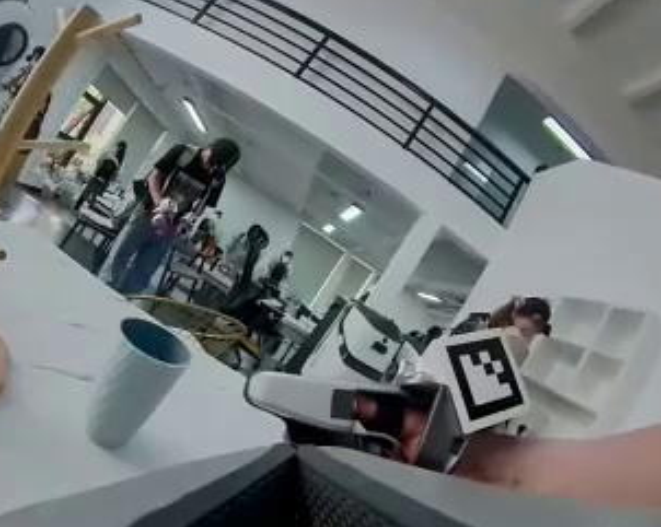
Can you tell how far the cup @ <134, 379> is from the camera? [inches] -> Somewhere near 10.1 in.
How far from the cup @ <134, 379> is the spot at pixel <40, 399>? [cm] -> 11.9 cm or so.
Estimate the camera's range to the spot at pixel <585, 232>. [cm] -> The spot at pixel <585, 232> sits about 246.6 cm away.
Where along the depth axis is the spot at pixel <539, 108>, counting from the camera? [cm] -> 367.5 cm.
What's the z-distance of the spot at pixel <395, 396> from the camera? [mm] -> Somewhere near 207 mm.
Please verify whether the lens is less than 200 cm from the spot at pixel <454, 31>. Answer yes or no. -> No
